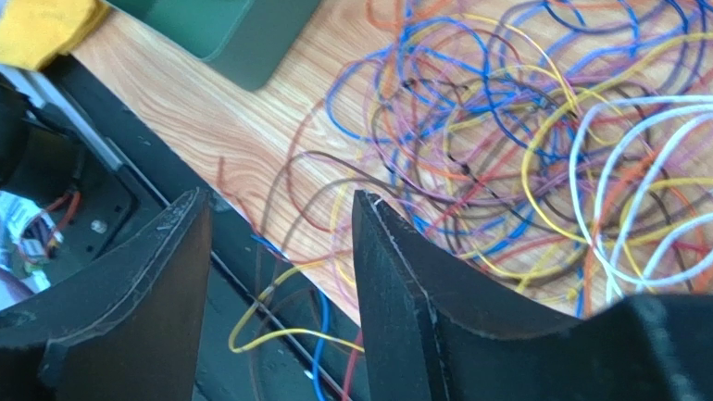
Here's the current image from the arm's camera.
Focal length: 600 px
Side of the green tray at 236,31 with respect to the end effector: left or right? left
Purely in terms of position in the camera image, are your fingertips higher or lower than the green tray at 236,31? lower
